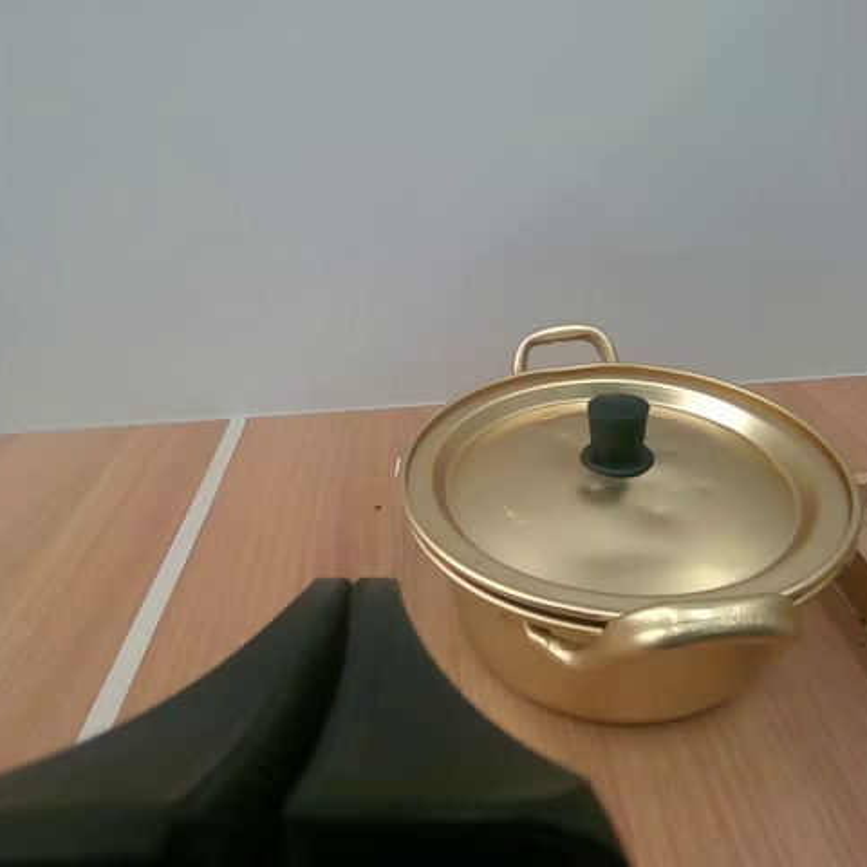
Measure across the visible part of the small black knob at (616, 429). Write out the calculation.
Actual span ≈ 3.3 cm
Endpoints: (616, 392), (616, 477)
Span in pixels = 477 - 392 = 85 px
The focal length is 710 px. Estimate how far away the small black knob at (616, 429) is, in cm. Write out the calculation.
Depth = focal length * actual span / span in pixels = 710 * 3.3 / 85 = 27.6 cm
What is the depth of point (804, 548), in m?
0.23
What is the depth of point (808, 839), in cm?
21.7
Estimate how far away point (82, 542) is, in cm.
37.8
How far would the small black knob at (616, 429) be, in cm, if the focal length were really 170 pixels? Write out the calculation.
Depth = focal length * actual span / span in pixels = 170 * 3.3 / 85 = 6.6 cm
